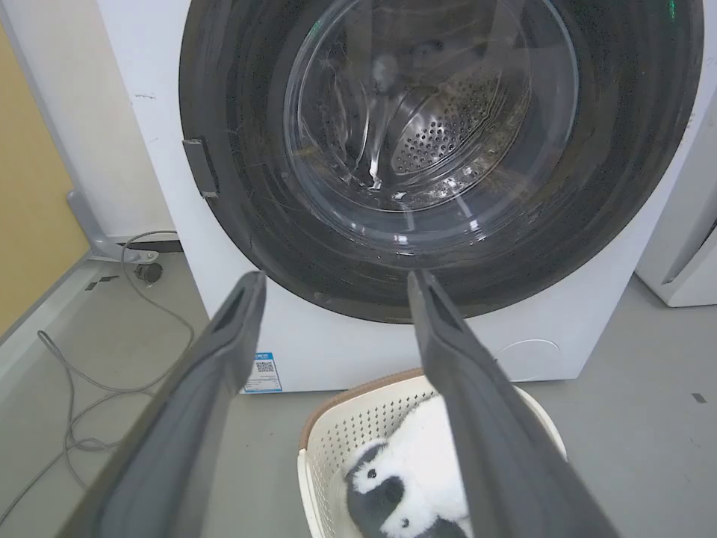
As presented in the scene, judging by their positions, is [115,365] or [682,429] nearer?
[682,429]

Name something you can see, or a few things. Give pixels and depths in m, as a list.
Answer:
- steel drum (438,134): 0.429 m

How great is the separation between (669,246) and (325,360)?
0.76 metres

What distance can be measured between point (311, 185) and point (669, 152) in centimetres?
37.1

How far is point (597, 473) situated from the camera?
55.1cm

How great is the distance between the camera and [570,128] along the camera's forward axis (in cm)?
39.0

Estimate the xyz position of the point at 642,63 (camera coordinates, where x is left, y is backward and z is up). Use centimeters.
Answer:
(-25.1, -31.4, 18.2)

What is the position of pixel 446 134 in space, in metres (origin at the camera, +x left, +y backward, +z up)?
(-0.102, -0.429, 0.158)

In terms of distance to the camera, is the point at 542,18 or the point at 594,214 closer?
the point at 542,18

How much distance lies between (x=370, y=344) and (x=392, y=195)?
23.5 centimetres

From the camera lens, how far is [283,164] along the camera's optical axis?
0.41 m

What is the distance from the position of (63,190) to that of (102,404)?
574 mm

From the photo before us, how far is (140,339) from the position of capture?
0.82 m

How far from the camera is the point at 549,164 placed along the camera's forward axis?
41.1 cm

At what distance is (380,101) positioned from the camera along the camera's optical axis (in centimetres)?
40.3

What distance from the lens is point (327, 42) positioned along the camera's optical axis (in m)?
0.35

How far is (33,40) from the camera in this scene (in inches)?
28.88

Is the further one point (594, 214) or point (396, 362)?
point (396, 362)
